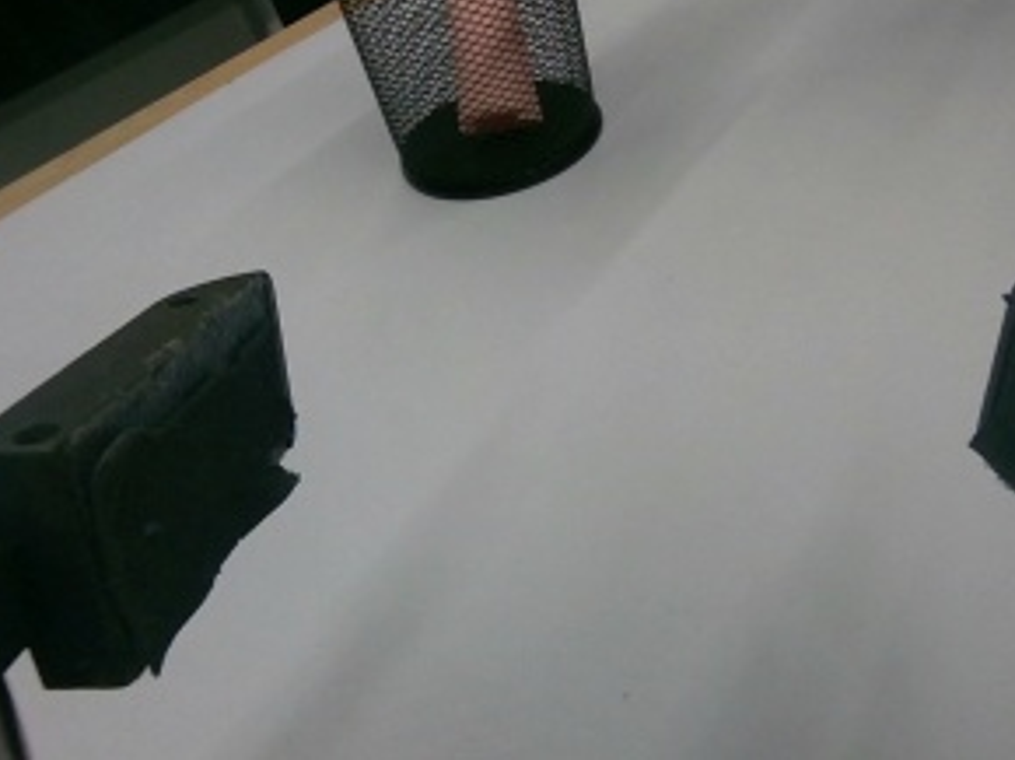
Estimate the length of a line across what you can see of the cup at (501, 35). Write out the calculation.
Physical span ~ 7.6 cm
Opposite edges: (366, 65), (578, 19)
Span in the image = sqrt((578 - 366)**2 + (65 - 19)**2) = 217 px
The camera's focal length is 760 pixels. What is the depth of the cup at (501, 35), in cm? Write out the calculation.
Depth = focal length * physical span / span in the image = 760 * 7.6 / 217 = 26.6 cm
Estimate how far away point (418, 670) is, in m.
0.15
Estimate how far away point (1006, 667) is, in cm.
13.2
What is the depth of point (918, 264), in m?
0.21
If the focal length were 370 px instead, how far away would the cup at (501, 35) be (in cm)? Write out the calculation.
Depth = focal length * physical span / span in the image = 370 * 7.6 / 217 = 13.0 cm
